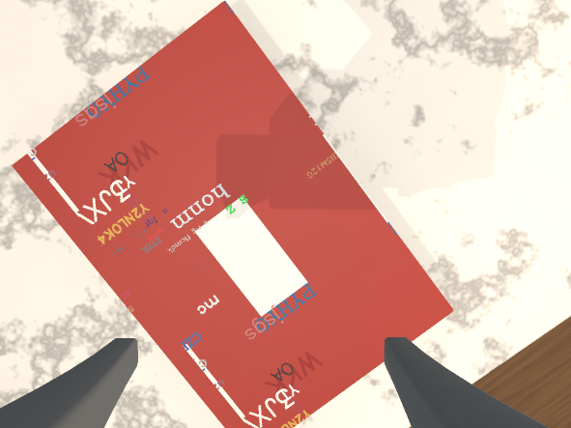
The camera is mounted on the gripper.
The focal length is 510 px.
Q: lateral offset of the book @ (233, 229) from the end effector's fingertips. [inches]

left: 0.7 in

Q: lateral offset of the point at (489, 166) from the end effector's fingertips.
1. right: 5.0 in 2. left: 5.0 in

1

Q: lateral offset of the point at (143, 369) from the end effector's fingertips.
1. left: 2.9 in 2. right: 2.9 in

1

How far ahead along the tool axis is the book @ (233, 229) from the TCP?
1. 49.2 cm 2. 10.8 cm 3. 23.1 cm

2

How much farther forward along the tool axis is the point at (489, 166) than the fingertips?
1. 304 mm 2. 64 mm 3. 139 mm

3

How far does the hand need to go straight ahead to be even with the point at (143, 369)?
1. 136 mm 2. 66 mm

1

